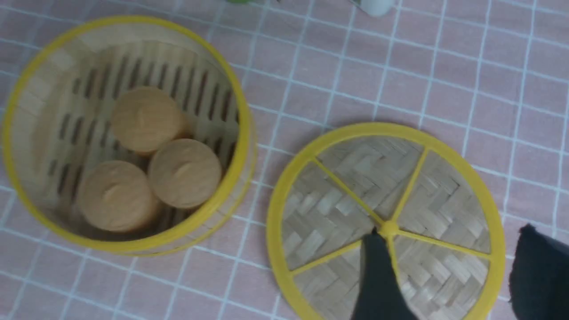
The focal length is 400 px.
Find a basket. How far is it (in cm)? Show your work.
Location: (376, 176)
Opposite edges: (267, 221), (500, 221)
Size in the image = 500 - 267 = 233 px
Physical size ≈ 21.7 cm
Depth = focal length * physical size / size in the image = 400 * 21.7 / 233 = 37.3 cm
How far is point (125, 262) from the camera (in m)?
0.402
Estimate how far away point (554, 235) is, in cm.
38.8
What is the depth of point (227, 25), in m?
0.462
